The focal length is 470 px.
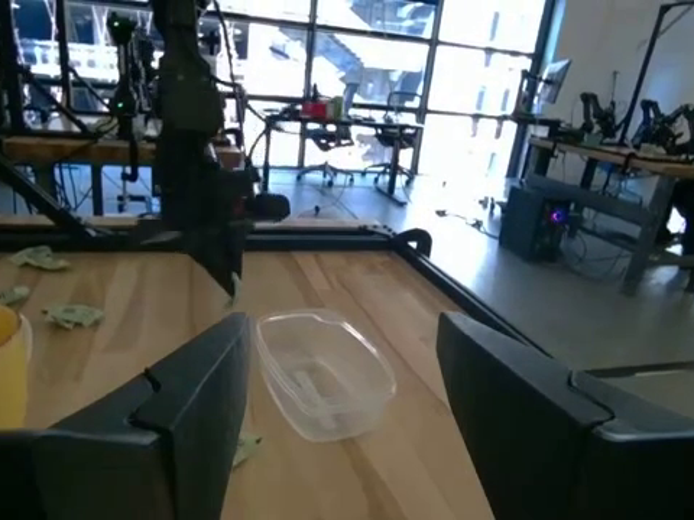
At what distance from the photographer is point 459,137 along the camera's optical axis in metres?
4.95

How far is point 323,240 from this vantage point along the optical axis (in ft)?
2.62

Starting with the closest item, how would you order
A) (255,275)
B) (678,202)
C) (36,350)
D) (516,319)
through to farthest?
1. (36,350)
2. (255,275)
3. (516,319)
4. (678,202)

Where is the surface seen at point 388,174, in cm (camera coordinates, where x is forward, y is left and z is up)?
(490.8, -41.4, 88.9)

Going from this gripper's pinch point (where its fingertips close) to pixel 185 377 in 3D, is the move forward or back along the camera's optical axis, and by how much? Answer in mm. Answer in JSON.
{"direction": "back", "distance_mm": 40}

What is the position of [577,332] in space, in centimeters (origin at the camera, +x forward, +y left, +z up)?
(256.3, -120.4, -38.2)

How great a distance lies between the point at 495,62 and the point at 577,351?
3463mm

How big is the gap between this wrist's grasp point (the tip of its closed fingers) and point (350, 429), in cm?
28.8

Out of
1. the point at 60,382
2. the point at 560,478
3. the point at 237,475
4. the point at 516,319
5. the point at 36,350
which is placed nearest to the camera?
the point at 560,478

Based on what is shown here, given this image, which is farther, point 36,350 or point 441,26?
point 441,26

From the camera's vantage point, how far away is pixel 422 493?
339 millimetres

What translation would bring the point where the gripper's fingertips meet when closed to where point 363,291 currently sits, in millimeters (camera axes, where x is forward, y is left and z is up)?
(551, -20, -25)

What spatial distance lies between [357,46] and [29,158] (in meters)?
3.78

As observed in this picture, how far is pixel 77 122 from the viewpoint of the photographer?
1665mm

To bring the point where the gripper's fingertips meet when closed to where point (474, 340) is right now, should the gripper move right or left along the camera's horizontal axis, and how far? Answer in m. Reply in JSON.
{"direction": "right", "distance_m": 0.022}

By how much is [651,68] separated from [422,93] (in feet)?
6.26

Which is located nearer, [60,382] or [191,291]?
[60,382]

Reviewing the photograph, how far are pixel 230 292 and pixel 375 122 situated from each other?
14.339ft

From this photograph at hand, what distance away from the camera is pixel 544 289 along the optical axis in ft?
10.23

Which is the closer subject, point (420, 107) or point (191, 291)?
point (191, 291)

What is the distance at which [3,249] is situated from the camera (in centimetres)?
63.4

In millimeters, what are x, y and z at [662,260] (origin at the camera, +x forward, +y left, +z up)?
(3335, -2129, -4)

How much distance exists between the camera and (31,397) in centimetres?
36.9

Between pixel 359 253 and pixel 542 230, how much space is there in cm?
310.9

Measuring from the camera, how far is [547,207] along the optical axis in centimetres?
352.2

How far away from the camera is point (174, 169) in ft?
1.56

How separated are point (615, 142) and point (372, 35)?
2.40 m
